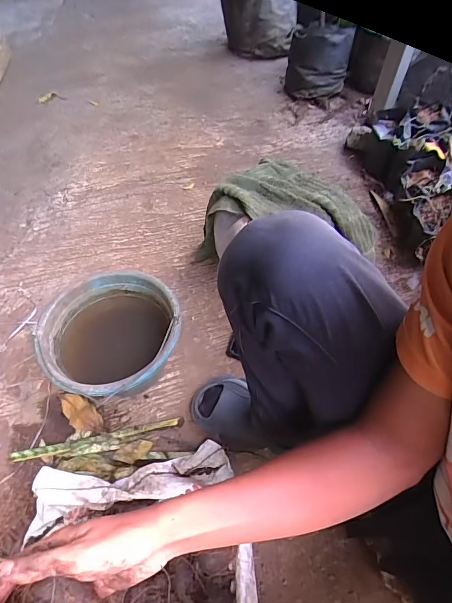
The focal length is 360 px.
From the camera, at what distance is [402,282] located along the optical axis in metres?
0.857

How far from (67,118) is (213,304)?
0.834m

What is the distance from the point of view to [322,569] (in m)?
0.578

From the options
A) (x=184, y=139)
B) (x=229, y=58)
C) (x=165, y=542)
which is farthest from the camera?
(x=229, y=58)

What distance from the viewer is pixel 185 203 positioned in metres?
1.045

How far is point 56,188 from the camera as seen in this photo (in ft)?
3.495

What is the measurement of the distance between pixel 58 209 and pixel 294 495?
98.1 centimetres

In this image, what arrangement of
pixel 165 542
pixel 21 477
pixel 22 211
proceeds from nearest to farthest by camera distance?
pixel 165 542 < pixel 21 477 < pixel 22 211

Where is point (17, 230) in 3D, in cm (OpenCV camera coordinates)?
(-59.0, -20.1, 102.6)

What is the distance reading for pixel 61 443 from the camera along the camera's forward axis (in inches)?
26.45

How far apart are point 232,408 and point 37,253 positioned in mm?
672

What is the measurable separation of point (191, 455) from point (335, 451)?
0.345m

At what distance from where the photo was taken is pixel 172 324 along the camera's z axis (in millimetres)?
640

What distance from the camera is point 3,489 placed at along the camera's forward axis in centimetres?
64.1

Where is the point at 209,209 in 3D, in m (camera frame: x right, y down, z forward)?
(-0.034, -0.186, 0.735)

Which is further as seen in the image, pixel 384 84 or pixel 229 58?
pixel 229 58

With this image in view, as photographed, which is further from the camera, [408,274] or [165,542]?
[408,274]

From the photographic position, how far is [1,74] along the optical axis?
1378 millimetres

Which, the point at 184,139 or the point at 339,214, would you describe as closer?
the point at 339,214

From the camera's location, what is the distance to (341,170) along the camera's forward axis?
1.066 metres

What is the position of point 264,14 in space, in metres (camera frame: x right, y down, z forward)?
(0.137, -1.021, 1.290)

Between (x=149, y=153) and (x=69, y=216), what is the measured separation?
324 mm

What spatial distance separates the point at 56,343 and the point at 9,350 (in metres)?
0.201
